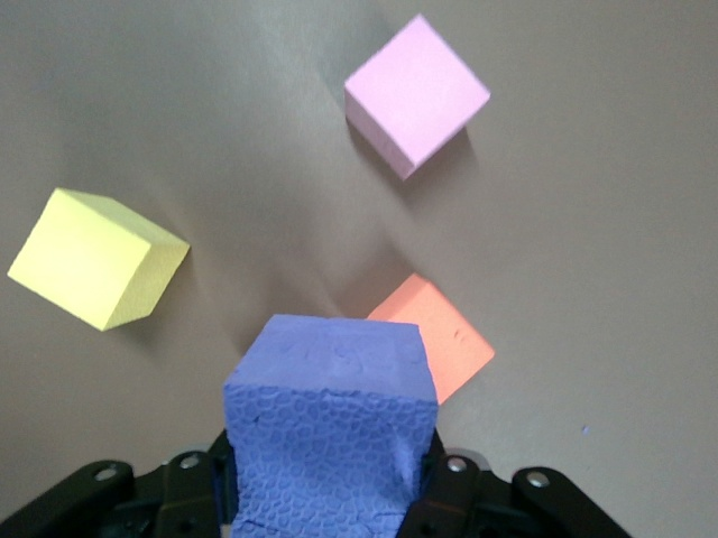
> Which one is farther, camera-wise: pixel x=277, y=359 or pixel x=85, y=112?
Pixel x=85, y=112 is more distant.
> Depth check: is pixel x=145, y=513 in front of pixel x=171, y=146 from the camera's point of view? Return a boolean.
true
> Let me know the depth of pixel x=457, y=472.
Roughly 11.1 cm.
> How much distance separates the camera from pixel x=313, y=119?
Estimated at 30.6 cm.
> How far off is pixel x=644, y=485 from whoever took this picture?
Approximately 33.1 cm.
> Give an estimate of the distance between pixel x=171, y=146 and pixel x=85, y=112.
Straight line: 6.3 cm.
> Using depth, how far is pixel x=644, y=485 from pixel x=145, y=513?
Close to 36.8 cm.
